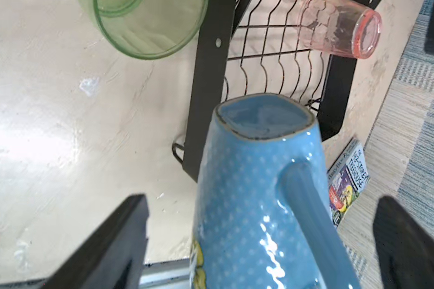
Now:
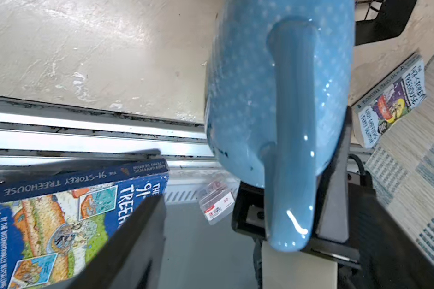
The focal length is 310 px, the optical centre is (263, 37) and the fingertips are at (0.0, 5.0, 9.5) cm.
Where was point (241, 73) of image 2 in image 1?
[240, 234]
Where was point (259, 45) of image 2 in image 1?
[255, 201]
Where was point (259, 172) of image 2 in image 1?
out of view
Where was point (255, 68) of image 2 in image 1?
[255, 224]
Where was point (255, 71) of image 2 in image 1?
[256, 227]
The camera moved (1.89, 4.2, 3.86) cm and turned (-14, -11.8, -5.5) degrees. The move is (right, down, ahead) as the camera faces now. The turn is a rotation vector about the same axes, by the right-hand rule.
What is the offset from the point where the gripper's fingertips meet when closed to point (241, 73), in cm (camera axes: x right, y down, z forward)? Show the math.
Same point in image 1: (240, 234)
Lens distortion: small, but non-square pixels can throw off triangulation
Estimated depth ≈ 13.0 cm
Right of the camera = (x - centre x) × depth / focal length = (241 - 263) × 13.0 / 310 = -0.9 cm
Down from the camera = (y - centre y) × depth / focal length = (73 - 37) × 13.0 / 310 = 1.5 cm
From the fingertips = (right, down, depth) - fingertips = (-0.9, 1.5, 13.0) - (0.0, 5.0, 9.5) = (-0.9, -3.5, 3.5) cm
Would the fingertips close on that exact spot? no
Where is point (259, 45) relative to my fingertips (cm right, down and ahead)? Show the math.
Same point in image 1: (255, 201)
Lens distortion: small, but non-square pixels can throw off triangulation
Estimated depth ≈ 12.5 cm
Right of the camera = (x - centre x) × depth / focal length = (259 - 263) × 12.5 / 310 = -0.2 cm
Down from the camera = (y - centre y) × depth / focal length = (45 - 37) × 12.5 / 310 = 0.3 cm
From the fingertips = (right, down, depth) - fingertips = (-0.2, 0.3, 12.5) - (0.0, 5.0, 9.5) = (-0.2, -4.7, 3.0) cm
Would the fingertips close on that exact spot? no
